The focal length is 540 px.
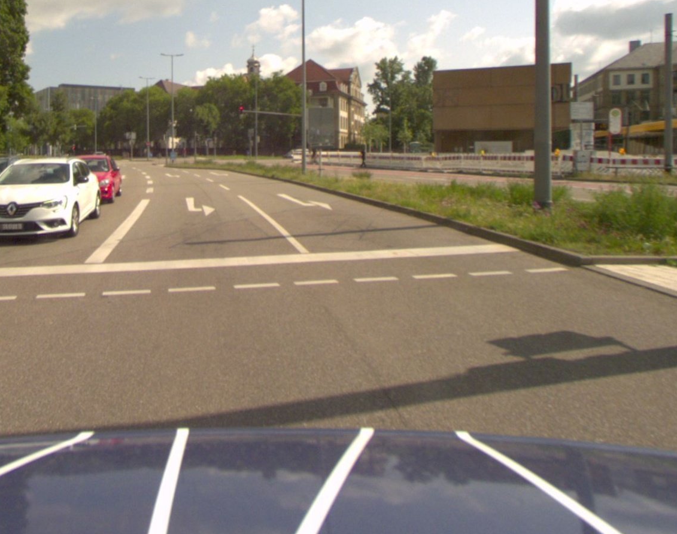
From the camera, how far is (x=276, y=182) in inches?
1001

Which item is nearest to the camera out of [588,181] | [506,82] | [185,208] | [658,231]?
[658,231]

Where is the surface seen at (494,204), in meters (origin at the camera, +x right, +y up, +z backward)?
(3.25, 1.49, -13.70)

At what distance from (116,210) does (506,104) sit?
120 feet

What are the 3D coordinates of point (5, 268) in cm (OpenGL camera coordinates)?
(-485, -14, -719)

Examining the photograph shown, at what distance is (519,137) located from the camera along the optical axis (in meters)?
48.4

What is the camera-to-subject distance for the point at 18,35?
32668 mm

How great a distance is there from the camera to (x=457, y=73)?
44.3 m

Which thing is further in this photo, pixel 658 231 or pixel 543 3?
pixel 543 3

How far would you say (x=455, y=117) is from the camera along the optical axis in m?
45.1

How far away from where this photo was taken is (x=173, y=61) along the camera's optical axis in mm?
54821

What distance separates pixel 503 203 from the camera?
13345 mm

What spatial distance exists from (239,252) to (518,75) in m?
40.2

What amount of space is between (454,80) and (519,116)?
5.21 meters

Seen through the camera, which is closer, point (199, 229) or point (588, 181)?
point (199, 229)

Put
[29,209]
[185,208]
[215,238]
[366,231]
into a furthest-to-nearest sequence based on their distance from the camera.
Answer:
[185,208]
[366,231]
[215,238]
[29,209]

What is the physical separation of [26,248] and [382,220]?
745cm

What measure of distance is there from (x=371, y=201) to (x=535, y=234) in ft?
21.7

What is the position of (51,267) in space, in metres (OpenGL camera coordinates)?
(-4.13, -0.11, -7.26)

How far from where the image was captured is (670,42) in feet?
87.5

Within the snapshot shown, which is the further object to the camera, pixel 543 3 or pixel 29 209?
pixel 543 3

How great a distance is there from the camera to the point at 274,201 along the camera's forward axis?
54.8 ft

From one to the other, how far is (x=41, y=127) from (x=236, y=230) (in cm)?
2462
